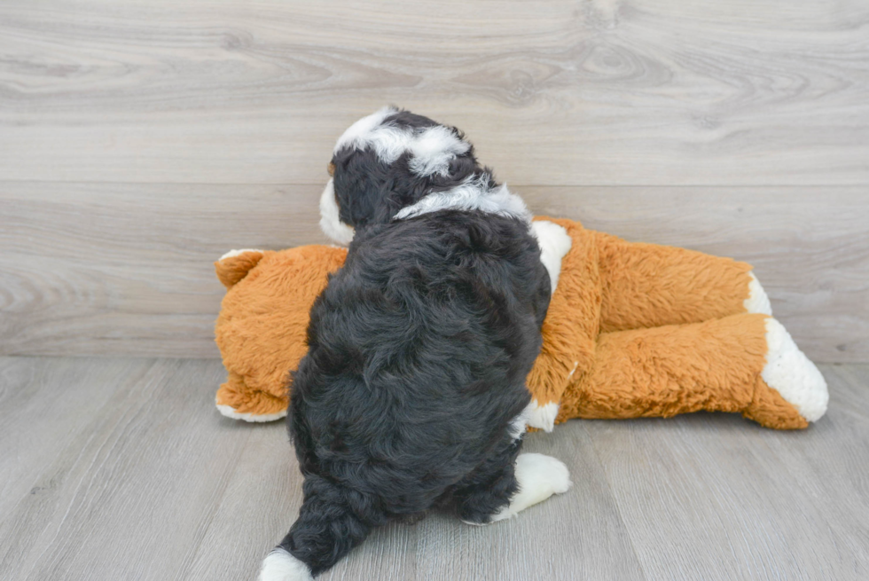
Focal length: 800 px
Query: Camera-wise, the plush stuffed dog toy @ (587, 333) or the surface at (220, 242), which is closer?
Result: The plush stuffed dog toy @ (587, 333) is nearer.
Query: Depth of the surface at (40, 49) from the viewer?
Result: About 641 mm.
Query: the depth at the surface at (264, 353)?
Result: Around 603 mm.
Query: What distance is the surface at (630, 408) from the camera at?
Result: Its depth is about 602 mm.
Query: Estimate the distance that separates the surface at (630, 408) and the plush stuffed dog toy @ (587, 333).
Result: About 68 mm, straight-line.
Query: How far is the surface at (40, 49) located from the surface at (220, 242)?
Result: Around 206 mm, point to point.
